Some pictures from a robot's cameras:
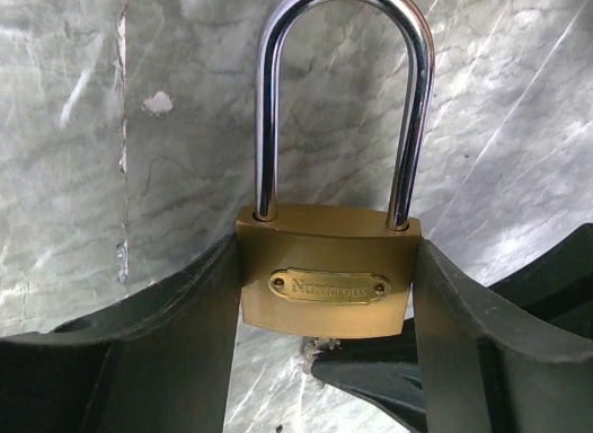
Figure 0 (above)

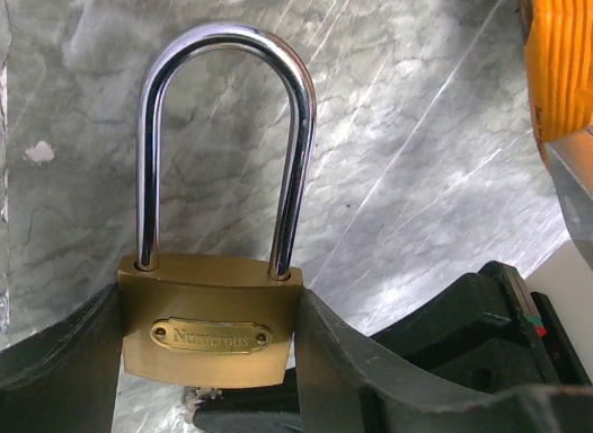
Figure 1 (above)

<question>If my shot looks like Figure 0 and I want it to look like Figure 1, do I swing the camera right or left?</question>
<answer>right</answer>
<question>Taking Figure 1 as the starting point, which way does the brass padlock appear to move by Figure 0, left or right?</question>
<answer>right</answer>
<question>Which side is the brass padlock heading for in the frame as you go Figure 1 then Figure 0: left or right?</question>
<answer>right</answer>
